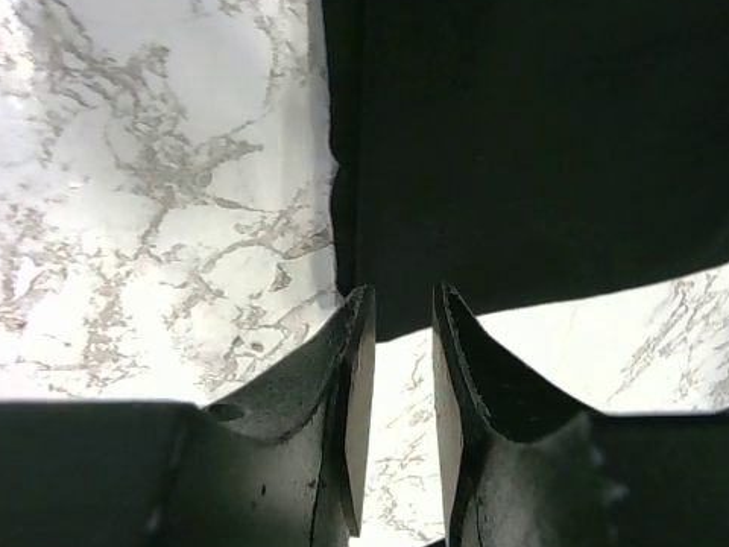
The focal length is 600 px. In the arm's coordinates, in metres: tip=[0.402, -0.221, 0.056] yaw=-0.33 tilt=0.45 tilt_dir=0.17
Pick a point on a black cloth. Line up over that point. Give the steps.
Black cloth: pixel (600, 63)
Going straight down, the gripper lands at: (351, 211)
Error right in the picture ~ 0.080 m
Error up in the picture ~ 0.034 m
Picture right, in the arm's axes = (cos(yaw), sin(yaw)) = (cos(-0.33), sin(-0.33)) = (0.946, -0.324)
Picture up, in the arm's axes = (-sin(yaw), cos(yaw)) = (0.324, 0.946)
Move = error right * picture right + error up * picture up = 0.080 * (0.946, -0.324) + 0.034 * (0.324, 0.946) = (0.087, 0.006) m
Target = tip + move = (0.402, -0.221) + (0.087, 0.006) = (0.489, -0.215) m
Distance to move = sqrt(0.087**2 + 0.006**2) = 0.087 m
Lined up before moving (within 0.02 m)? 0.087 >= 0.02, so no
